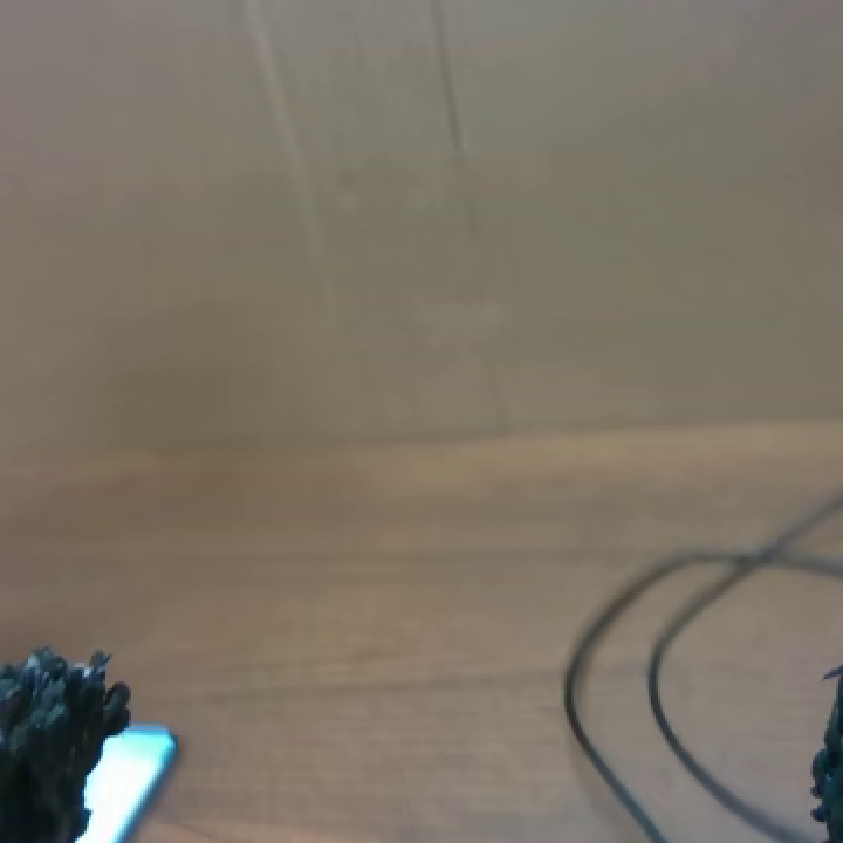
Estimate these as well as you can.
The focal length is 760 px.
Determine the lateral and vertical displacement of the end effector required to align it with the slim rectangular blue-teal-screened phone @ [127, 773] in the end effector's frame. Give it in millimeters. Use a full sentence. To line the gripper up with the slim rectangular blue-teal-screened phone @ [127, 773] in its own frame, it should move 192 mm to the left and 282 mm down.
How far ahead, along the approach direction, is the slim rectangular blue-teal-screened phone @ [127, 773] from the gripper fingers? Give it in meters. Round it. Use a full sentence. Ignoring sideways offset, the slim rectangular blue-teal-screened phone @ [127, 773] is ahead of the fingertips along the gripper's axis by 0.22 m.
